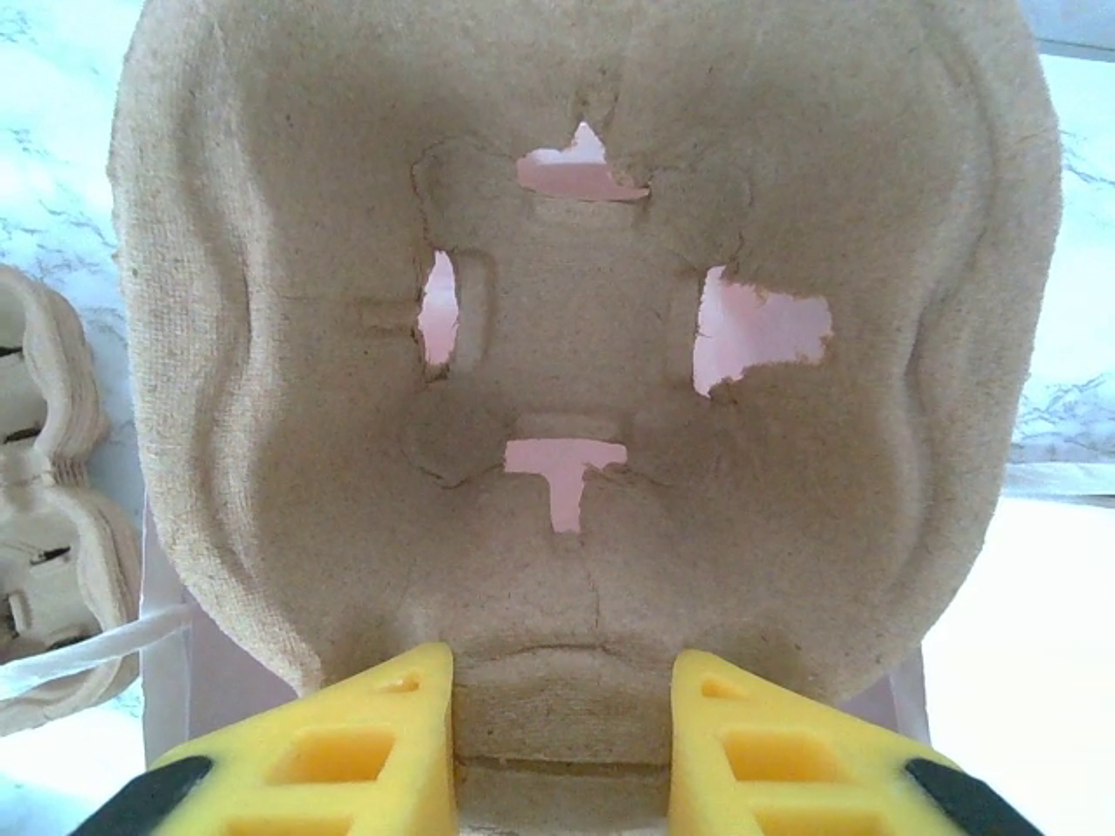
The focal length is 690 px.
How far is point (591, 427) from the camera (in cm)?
12.1
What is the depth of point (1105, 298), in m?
0.378
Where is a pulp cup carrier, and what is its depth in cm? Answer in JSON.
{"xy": [577, 349], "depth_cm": 11.9}
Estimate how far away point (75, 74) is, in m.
0.402
